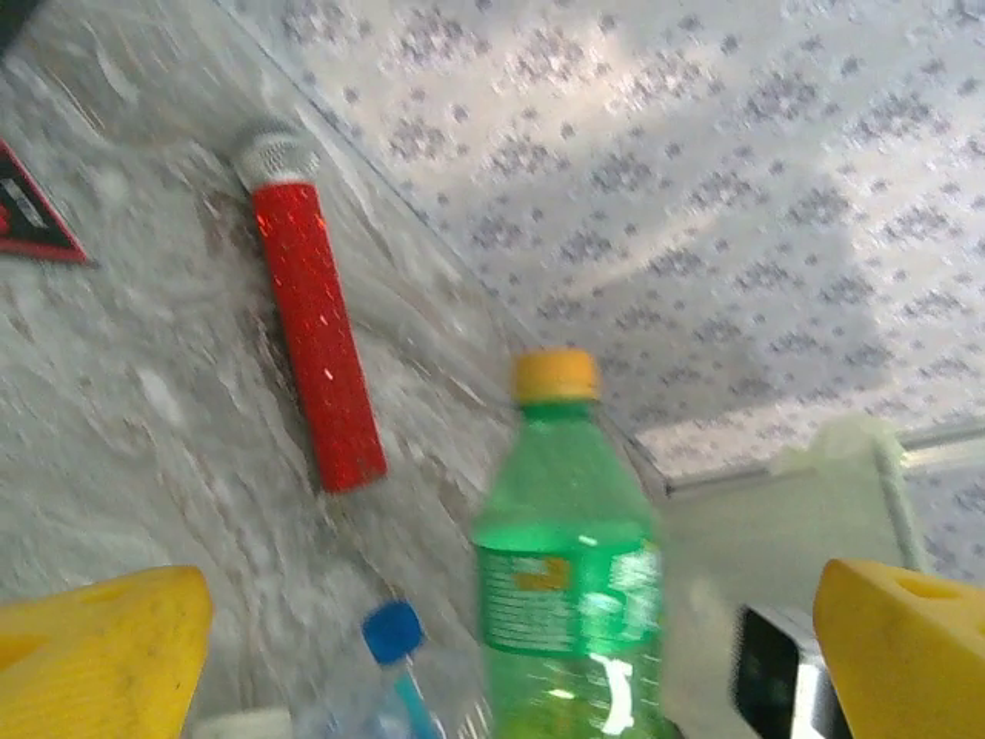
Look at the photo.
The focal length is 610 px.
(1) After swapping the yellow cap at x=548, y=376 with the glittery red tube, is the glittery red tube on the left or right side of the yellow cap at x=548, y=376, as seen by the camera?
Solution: right
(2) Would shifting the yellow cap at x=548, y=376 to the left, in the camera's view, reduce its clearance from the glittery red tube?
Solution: yes
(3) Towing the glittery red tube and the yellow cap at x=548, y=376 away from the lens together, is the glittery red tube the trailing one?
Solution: no
